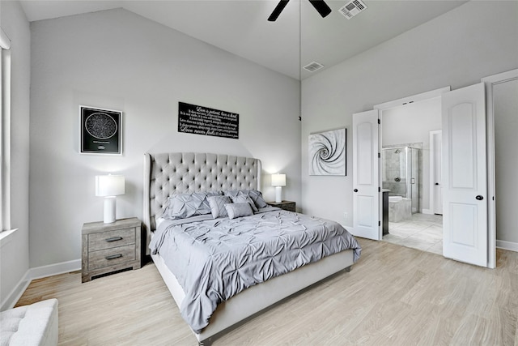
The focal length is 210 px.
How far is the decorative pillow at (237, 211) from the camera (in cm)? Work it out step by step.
Edge pixels: (226, 212), (251, 207)
Physical size ≈ 35.6 cm
Apparent size = √((251 - 226)² + (212 - 207)²) = 25 px
Depth = focal length · physical size / apparent size = 210 · 35.6 / 25 = 299.0 cm
